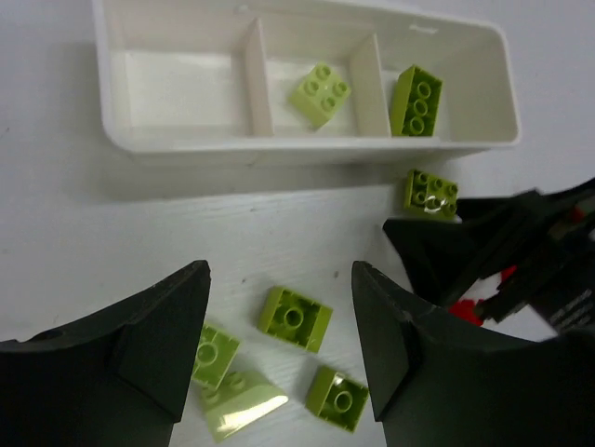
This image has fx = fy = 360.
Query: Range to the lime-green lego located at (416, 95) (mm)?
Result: roughly 290 mm
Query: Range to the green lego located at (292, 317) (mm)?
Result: roughly 239 mm
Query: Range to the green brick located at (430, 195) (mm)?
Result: roughly 291 mm
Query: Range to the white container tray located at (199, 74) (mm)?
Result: roughly 244 mm
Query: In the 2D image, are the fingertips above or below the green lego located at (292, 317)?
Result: above
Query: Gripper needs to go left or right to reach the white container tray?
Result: left
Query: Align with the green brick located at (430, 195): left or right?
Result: right
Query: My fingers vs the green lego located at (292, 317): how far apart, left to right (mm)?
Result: 1 mm to the right
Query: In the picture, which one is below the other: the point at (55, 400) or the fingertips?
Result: the point at (55, 400)
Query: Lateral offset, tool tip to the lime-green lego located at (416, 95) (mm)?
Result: 100 mm to the right
